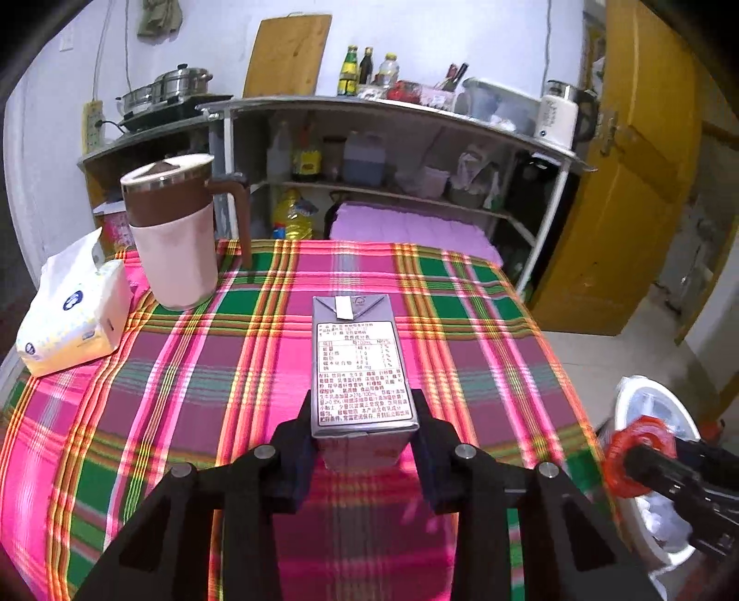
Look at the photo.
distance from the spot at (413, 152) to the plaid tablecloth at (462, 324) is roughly 103.9 cm
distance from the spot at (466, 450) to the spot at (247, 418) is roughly 14.7 cm
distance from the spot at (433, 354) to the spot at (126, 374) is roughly 26.4 cm
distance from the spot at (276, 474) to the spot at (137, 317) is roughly 25.4 cm
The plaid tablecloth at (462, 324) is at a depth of 26.7 cm.
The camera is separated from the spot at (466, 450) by 7.7 cm.
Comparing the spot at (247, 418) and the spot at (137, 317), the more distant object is the spot at (137, 317).
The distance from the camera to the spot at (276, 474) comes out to 7.1 cm.
